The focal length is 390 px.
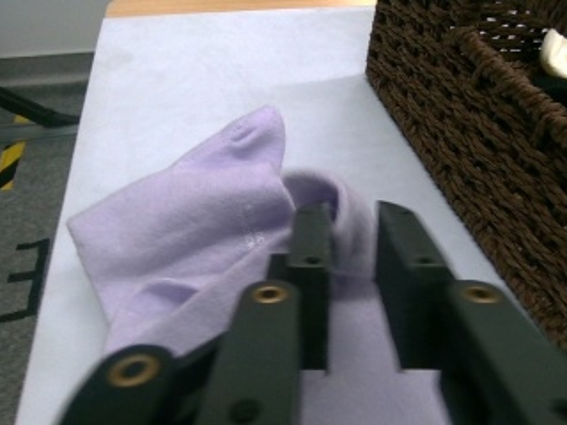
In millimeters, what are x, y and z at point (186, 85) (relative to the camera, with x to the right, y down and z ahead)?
(-64, -85, 264)

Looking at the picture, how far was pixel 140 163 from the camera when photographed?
0.710ft

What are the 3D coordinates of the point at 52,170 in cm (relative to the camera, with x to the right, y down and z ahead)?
(-63.5, -11.5, 110.6)

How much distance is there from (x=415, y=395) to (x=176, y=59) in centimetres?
26.6

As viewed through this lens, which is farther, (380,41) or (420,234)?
(380,41)

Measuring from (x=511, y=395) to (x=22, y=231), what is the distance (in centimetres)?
114.0

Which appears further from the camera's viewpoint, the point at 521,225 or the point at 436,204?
the point at 436,204

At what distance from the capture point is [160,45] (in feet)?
0.98

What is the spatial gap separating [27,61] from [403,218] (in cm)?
157.6

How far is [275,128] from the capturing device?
17.6cm

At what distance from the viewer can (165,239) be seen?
14.5 cm

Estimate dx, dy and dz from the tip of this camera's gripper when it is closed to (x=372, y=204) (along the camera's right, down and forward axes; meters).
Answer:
(0.028, -0.012, 0.084)

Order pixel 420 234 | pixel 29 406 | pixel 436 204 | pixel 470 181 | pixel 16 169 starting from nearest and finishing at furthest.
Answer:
pixel 420 234 → pixel 29 406 → pixel 470 181 → pixel 436 204 → pixel 16 169

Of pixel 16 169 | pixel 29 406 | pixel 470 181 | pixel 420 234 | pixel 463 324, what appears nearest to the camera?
pixel 463 324

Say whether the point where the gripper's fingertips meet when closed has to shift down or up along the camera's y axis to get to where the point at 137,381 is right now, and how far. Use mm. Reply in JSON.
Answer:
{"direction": "down", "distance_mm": 17}

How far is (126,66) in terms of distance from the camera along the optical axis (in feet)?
0.92

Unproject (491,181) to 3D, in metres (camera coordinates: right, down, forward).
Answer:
(0.091, -0.014, 0.162)

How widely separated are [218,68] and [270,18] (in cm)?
8.9

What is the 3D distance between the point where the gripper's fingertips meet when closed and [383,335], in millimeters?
53

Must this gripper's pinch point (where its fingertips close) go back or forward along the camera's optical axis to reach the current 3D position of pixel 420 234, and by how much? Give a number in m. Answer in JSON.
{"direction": "back", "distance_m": 0.023}

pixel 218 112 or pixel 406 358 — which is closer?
pixel 406 358

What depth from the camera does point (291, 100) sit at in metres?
0.25

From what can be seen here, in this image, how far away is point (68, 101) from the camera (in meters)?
1.30

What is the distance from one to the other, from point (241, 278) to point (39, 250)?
99.3cm

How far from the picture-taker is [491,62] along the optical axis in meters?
0.15

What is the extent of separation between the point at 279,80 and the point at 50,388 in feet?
0.71

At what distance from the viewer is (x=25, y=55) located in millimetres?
1310
